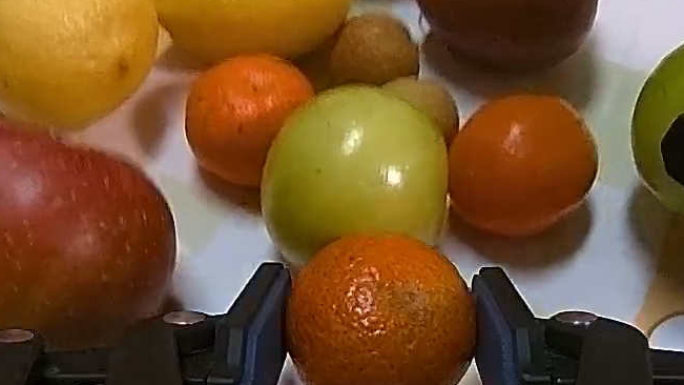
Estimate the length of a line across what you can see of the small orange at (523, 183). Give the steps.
True size ~ 3.7 cm
Edge pixels: (523, 95), (523, 236)
Apparent size = 236 - 95 = 141 px
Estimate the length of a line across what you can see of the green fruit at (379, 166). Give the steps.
True size ~ 4.3 cm
Edge pixels: (262, 183), (446, 157)
Apparent size = sqrt((446 - 262)**2 + (183 - 157)**2) = 186 px
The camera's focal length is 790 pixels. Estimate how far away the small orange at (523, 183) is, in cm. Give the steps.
Depth = focal length * true size / apparent size = 790 * 3.7 / 141 = 20.7 cm
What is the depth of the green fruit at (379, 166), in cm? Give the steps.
Depth = focal length * true size / apparent size = 790 * 4.3 / 186 = 18.3 cm
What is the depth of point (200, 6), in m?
0.226
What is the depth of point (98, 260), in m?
0.146
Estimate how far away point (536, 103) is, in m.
0.206
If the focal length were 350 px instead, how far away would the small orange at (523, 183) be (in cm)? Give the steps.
Depth = focal length * true size / apparent size = 350 * 3.7 / 141 = 9.2 cm
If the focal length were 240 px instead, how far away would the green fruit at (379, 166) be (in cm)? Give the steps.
Depth = focal length * true size / apparent size = 240 * 4.3 / 186 = 5.5 cm
